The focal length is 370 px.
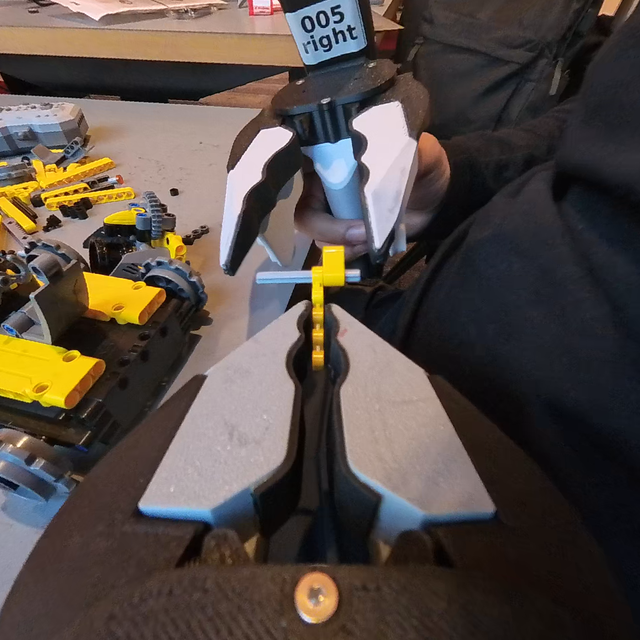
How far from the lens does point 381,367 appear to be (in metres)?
0.097

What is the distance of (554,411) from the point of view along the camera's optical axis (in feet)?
0.383

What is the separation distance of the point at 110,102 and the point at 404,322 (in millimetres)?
589

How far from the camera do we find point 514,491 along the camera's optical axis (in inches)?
2.58

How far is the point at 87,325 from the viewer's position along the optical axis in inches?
7.04

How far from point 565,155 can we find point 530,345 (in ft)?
0.326

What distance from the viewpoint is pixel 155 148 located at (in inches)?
16.72

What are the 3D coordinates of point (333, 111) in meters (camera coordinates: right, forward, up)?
(0.008, 0.205, 0.112)

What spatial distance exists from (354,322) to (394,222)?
0.048 meters

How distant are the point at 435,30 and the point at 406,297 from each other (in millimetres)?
846

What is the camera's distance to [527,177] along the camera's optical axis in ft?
0.671

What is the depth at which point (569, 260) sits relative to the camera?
140 millimetres

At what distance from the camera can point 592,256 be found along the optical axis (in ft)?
0.436

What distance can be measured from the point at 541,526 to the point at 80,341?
18.7 centimetres

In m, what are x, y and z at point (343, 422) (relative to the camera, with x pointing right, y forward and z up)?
(0.005, 0.080, -0.023)

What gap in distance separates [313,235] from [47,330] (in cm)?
15.5

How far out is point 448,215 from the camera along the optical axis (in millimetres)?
268

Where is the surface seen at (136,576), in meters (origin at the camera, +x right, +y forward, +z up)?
(-0.028, 0.053, -0.039)
